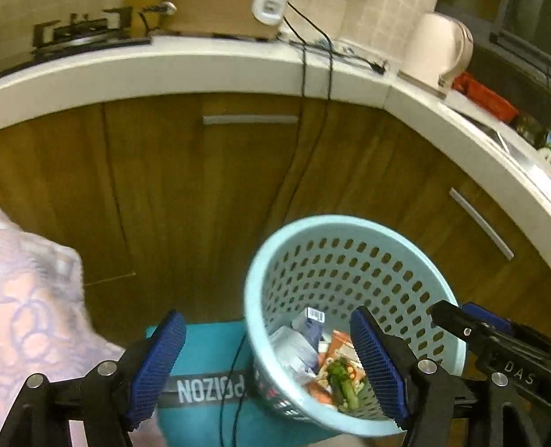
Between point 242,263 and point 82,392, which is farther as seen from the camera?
point 242,263

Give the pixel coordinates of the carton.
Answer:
(307, 331)

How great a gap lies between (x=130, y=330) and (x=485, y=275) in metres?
0.776

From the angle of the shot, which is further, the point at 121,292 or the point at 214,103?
the point at 121,292

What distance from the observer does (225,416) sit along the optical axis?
1.159 ft

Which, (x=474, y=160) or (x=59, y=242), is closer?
(x=474, y=160)

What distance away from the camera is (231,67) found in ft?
0.947

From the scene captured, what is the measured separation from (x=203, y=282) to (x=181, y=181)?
0.282 meters

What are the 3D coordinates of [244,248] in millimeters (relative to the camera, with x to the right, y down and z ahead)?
(-66, 52, 574)

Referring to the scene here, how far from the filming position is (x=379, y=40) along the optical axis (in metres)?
0.748

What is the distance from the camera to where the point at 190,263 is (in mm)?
531

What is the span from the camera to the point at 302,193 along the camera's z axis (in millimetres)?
543

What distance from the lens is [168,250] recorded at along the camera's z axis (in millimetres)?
476

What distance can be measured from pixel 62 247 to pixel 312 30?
3.355ft

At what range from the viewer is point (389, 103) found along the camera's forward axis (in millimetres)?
425

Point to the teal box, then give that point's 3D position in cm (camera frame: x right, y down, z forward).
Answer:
(206, 348), at (-12.0, 21.8, 43.1)

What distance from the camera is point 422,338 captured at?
0.317 meters

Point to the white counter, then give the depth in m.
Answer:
(135, 68), 0.236 m

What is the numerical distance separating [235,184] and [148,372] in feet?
1.292

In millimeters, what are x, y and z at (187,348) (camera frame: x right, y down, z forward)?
(-153, 217, 423)
